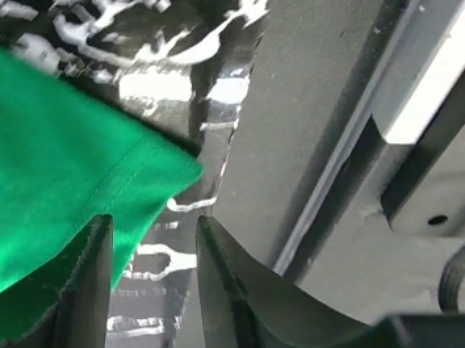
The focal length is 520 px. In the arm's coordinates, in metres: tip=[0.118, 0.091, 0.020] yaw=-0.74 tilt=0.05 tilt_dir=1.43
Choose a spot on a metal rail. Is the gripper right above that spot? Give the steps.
Metal rail: pixel (444, 66)
Going straight down, the gripper lands at: (155, 197)
Offset right in the picture ≈ 0.073 m
Offset up in the picture ≈ 0.044 m
Picture right, in the arm's axes = (cos(yaw), sin(yaw)) = (cos(-0.74), sin(-0.74)) = (0.738, -0.674)
Picture up, in the arm's axes = (-sin(yaw), cos(yaw)) = (0.674, 0.738)
Move = offset right · picture right + offset up · picture up = 0.073 · (0.738, -0.674) + 0.044 · (0.674, 0.738) = (0.084, -0.017) m
New position = tip + move = (0.118, 0.091) + (0.084, -0.017) = (0.202, 0.074) m
Distance to move = √(0.084² + (-0.017)²) = 0.086 m
Lined up (within 0.02 m)? 0.086 ≥ 0.02, so no
